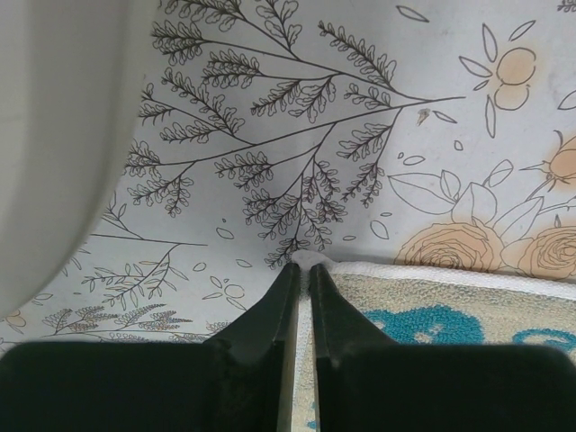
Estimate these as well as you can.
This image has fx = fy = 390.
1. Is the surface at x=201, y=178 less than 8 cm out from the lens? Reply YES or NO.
NO
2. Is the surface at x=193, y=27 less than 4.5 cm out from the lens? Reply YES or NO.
NO
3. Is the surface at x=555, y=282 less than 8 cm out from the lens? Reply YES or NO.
NO
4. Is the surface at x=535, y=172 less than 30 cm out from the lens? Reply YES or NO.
YES
